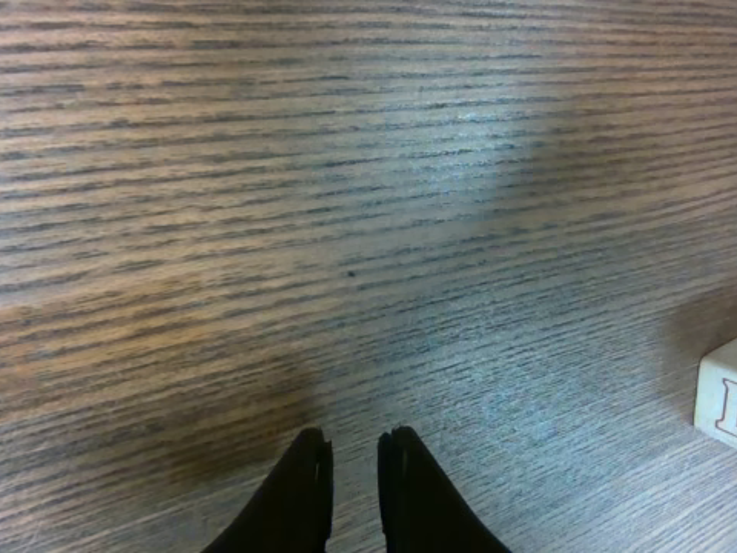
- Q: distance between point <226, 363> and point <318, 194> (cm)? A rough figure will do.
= 4
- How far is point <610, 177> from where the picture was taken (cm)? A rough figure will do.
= 13
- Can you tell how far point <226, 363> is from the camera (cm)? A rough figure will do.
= 9
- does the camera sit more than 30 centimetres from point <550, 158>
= no
